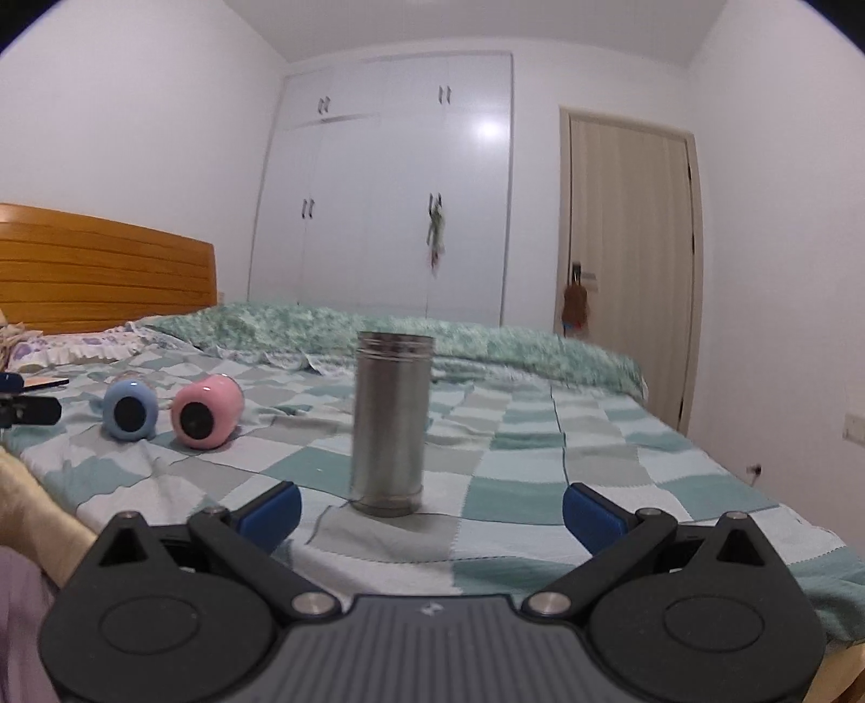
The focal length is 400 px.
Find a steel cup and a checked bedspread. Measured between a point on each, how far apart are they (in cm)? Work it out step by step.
Steel cup: pixel (391, 422), depth ~ 31.4 cm
Checked bedspread: pixel (540, 469), depth ~ 43.7 cm
Difference in the image plane ~ 16.5 cm
Depth difference = 43.7 - 31.4 = 12.3 cm
Distance = sqrt(difference in the image plane**2 + depth difference**2) = sqrt(16.5**2 + 12.3**2) = 20.6 cm
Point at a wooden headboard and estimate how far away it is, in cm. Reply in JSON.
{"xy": [101, 267], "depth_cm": 125.9}
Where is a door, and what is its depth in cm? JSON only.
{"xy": [630, 237], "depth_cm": 206.9}
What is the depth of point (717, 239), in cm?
183.6
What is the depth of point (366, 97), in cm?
222.9
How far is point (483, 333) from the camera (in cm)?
117.9
